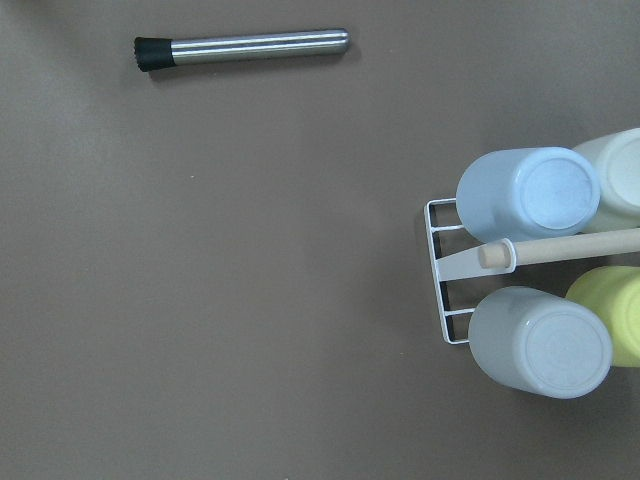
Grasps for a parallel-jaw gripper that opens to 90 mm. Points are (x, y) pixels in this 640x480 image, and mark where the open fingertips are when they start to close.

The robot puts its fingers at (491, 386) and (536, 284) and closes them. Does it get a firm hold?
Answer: No

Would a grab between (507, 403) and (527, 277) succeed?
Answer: No

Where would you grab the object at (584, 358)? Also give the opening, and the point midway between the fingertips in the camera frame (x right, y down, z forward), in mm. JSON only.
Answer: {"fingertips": [[532, 405], [559, 289]], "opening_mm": 77, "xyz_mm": [146, 67, 301]}

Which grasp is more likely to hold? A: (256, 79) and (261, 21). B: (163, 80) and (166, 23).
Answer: A

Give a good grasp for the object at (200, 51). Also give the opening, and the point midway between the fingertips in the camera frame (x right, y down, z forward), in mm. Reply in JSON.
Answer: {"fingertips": [[243, 31], [247, 71]], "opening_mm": 43, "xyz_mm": [-75, -190, 462]}

